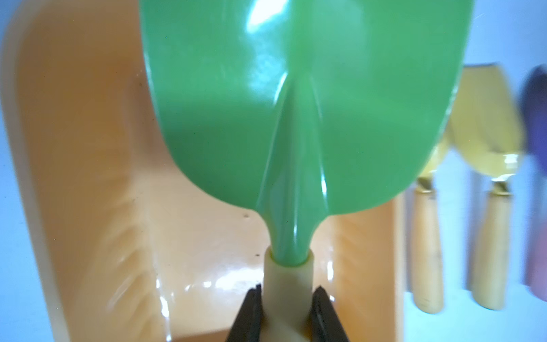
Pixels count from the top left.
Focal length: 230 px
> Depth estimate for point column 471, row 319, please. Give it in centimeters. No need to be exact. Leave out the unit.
22
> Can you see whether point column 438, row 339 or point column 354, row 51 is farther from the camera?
point column 438, row 339
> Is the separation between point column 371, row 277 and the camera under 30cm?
yes
